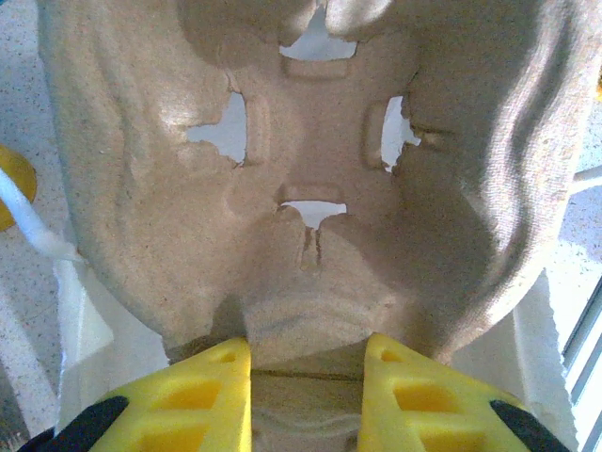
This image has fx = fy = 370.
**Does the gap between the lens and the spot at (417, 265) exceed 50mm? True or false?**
true

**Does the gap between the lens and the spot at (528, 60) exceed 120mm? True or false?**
false

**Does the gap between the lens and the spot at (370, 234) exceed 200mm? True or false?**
false

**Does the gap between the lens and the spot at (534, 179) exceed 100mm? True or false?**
false

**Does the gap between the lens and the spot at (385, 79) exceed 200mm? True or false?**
false

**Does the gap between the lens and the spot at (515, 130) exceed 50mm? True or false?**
true

